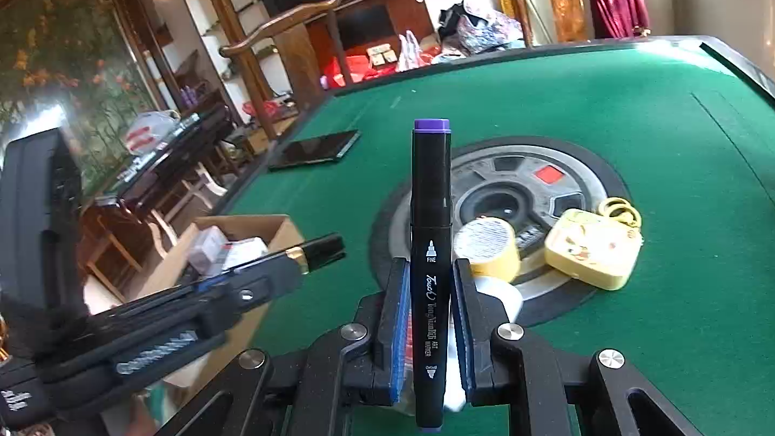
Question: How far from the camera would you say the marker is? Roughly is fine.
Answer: About 11 cm

